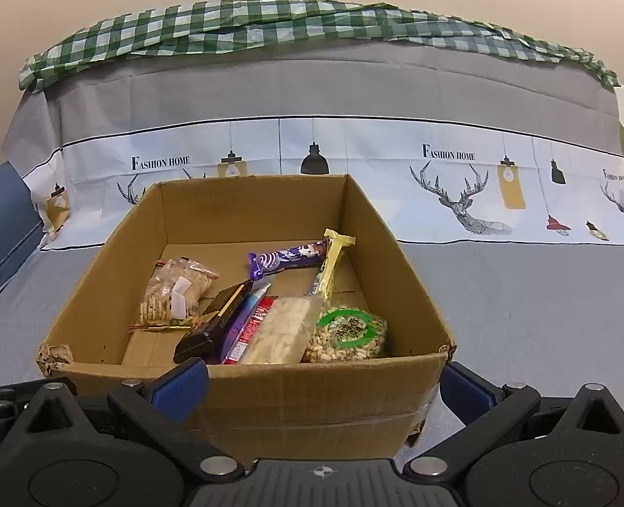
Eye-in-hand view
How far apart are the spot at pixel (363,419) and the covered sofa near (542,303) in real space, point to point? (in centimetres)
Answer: Around 39.3 centimeters.
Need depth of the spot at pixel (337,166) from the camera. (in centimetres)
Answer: Around 71.9 centimeters.
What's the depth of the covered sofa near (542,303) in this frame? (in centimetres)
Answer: Around 45.2 centimeters.
